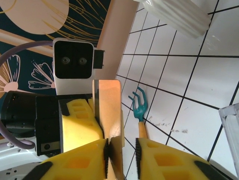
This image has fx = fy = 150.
What's the distance to the card at x=110, y=109 from the camera position? Tell me briefly. Answer: Estimated at 8.9cm.
How far is the card at x=110, y=109 to point x=171, y=73? Tell me briefly. Answer: 34.8cm
how far apart point x=200, y=101 and point x=185, y=59
Tell me briefly. Answer: ~11.7cm
How far from point x=42, y=11 is point x=98, y=96? Tell me briefly. Answer: Estimated: 65.6cm.
Which sits further from the lens, point x=139, y=86 or point x=185, y=59? Tell me briefly. Answer: Point x=139, y=86 is deeper.
Going by depth from the camera, is point x=183, y=160 the nearer one relative to point x=171, y=73? Answer: yes
What distance separates point x=98, y=96 from the camera? Tell me briefly. Answer: Roughly 10.6cm.
